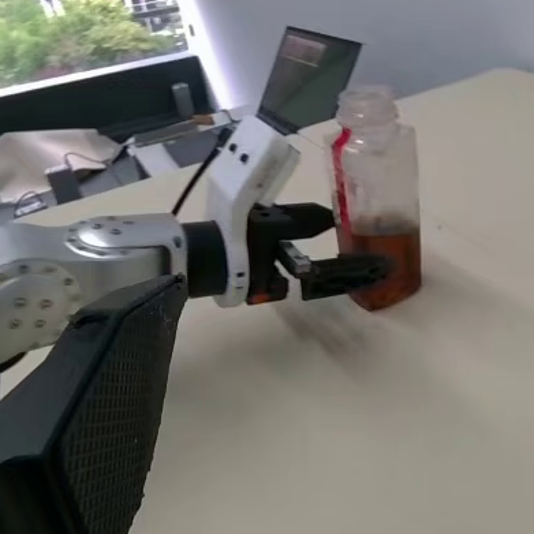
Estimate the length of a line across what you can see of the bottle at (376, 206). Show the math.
Actual size ≈ 15.6 cm
Edge pixels: (365, 88), (387, 306)
Apparent size = √((387 − 365)² + (306 − 88)²) = 219 px
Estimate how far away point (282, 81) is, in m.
1.067
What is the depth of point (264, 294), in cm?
36.6
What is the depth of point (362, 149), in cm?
33.9
